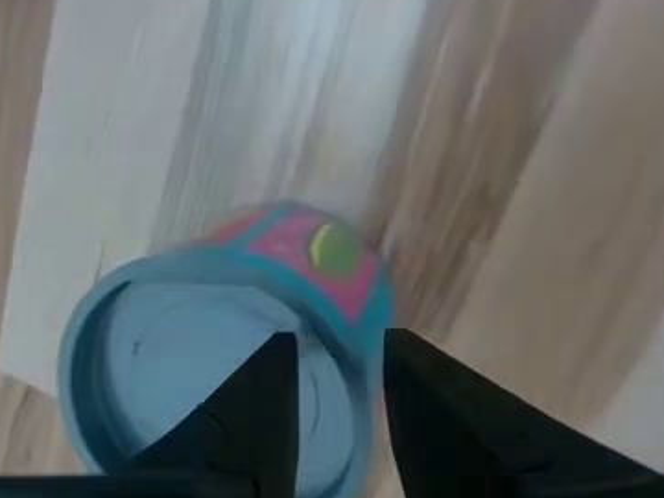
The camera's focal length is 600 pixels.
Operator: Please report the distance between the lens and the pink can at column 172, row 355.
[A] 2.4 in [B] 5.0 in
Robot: B
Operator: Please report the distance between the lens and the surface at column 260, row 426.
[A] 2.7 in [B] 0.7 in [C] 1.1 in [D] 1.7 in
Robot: A
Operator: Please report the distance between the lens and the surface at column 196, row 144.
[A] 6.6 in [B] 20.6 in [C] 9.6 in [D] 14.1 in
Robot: A
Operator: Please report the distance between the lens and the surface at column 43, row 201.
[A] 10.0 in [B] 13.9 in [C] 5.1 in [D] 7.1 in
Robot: D
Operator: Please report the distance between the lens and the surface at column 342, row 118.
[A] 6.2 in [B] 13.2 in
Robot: A
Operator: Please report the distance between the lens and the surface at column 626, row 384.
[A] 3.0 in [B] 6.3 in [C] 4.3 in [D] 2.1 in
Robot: B
